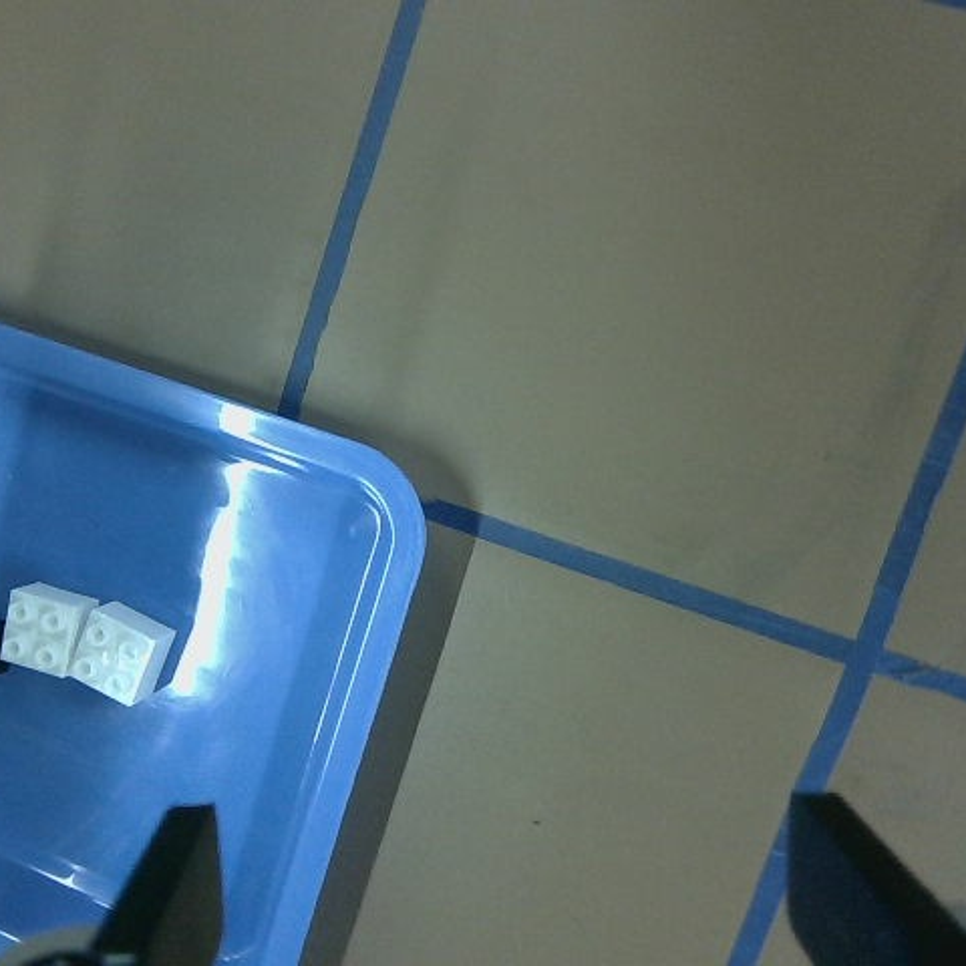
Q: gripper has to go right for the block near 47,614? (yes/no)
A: no
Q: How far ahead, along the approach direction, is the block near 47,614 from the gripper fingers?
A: about 9.3 in
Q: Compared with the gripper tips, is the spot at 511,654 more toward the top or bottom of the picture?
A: top
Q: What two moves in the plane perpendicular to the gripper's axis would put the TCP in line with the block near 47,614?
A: 6.9 in to the left, then 1.0 in down
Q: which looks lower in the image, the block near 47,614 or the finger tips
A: the finger tips
